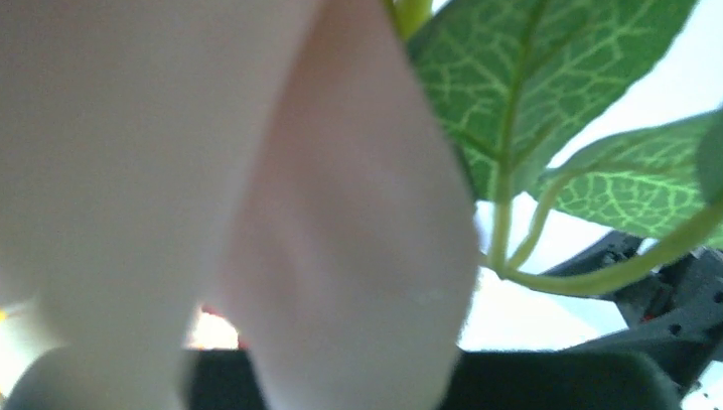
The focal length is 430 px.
The point at (707, 316) lies at roughly 261mm from the camera.
The offset in depth of the point at (597, 247) relative to the point at (462, 406) is 345mm.
The real-world distance between the point at (462, 406) and the point at (616, 250) is approximately 399mm.
From the viewpoint of this photo, the point at (527, 373) is 33mm away.
Measured from the camera, the point at (616, 250) is 367mm away.
